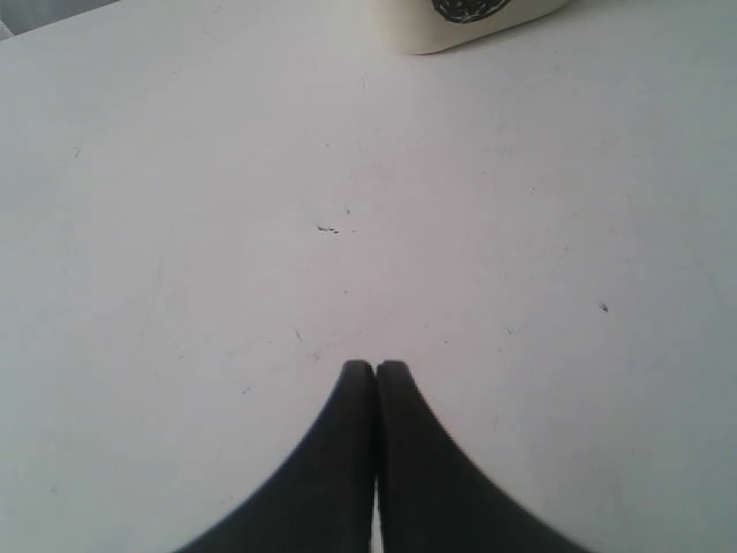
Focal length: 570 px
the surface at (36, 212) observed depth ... 41cm.
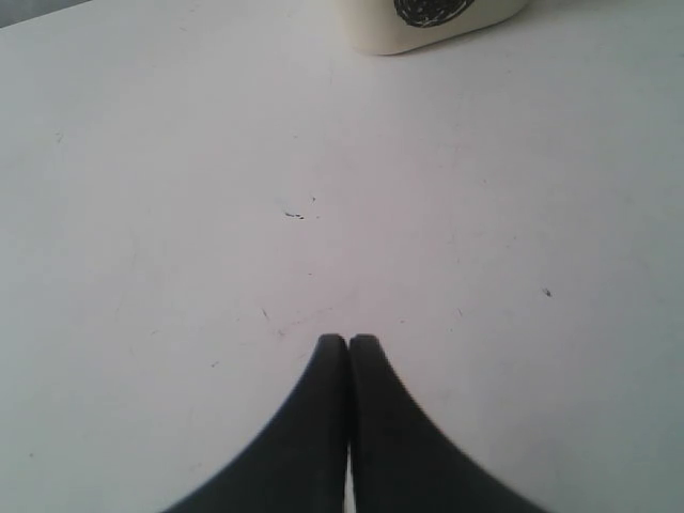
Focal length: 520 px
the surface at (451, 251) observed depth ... 27cm.
